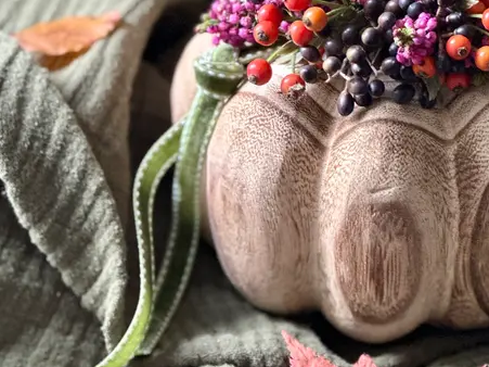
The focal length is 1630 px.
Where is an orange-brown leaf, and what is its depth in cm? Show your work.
Pixel: (66, 37)
Endpoints: (23, 48), (119, 22)
Apparent size = √((119 − 23)² + (48 − 22)²) = 99 px
Physical size ≈ 3.3 cm
Depth = focal length × physical size ÷ apparent size = 1630 × 3.3 ÷ 99 = 54.3 cm
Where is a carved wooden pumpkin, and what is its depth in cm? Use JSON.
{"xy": [402, 176], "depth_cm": 46.3}
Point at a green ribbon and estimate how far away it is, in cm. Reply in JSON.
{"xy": [184, 215], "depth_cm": 51.6}
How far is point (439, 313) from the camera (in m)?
0.494
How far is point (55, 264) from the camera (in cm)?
50.4
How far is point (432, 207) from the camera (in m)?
0.468
